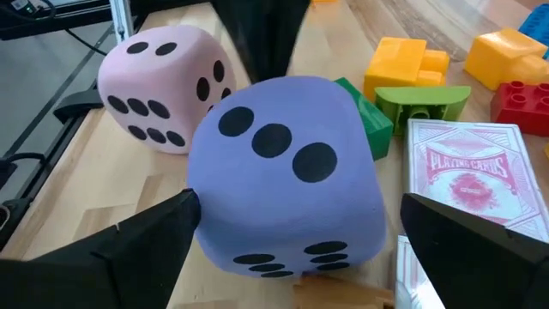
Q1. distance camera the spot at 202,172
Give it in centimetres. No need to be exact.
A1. 12 cm

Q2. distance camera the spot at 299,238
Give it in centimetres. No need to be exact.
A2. 10 cm

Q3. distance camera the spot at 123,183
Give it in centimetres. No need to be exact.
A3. 23 cm

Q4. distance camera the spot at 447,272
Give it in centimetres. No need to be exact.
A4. 8 cm

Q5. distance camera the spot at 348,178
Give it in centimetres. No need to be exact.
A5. 10 cm

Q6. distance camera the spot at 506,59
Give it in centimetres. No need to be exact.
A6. 21 cm

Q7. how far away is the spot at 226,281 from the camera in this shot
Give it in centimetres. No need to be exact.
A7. 16 cm

